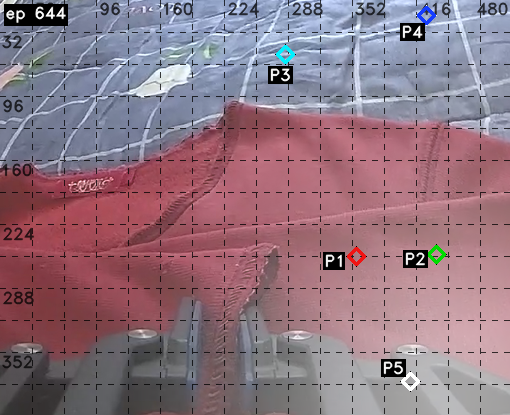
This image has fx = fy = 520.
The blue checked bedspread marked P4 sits 31.8 centimetres from the camera.
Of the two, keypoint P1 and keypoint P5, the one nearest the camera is keypoint P5.
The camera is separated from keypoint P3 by 32.7 centimetres.
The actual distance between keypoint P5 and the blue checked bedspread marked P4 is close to 29.5 centimetres.
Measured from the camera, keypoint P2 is 17.5 centimetres away.
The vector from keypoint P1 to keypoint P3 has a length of 18.5 centimetres.
